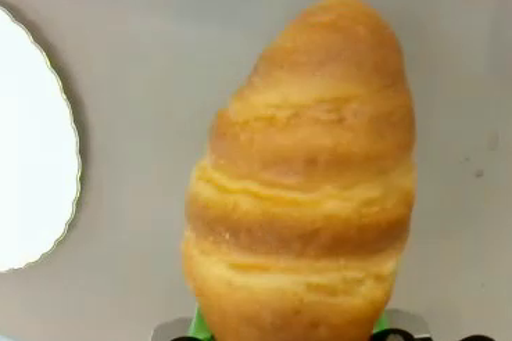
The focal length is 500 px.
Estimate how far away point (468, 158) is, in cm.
29.1
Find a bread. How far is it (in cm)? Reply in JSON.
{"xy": [304, 186], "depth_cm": 9.5}
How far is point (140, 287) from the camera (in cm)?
35.5
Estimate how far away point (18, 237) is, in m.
0.344
